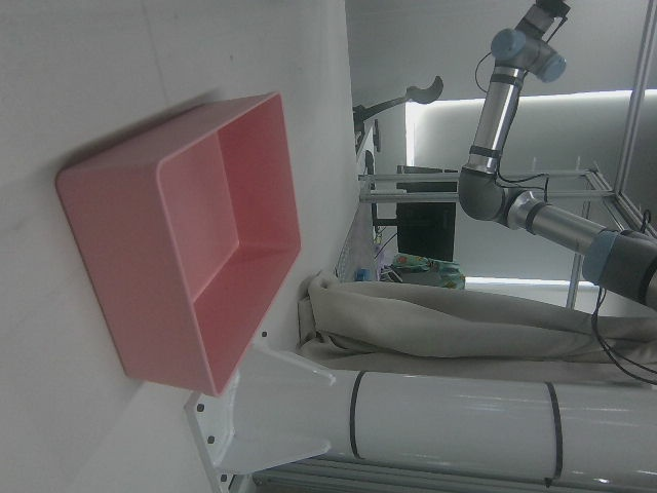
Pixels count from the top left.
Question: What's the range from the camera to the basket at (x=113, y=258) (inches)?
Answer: 16.1 in

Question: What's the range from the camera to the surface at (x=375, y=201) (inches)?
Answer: 72.9 in

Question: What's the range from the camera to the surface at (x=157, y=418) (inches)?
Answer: 21.2 in

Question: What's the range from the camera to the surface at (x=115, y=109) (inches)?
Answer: 18.3 in

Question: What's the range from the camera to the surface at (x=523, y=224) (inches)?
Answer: 50.5 in

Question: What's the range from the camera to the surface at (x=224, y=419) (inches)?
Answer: 26.2 in

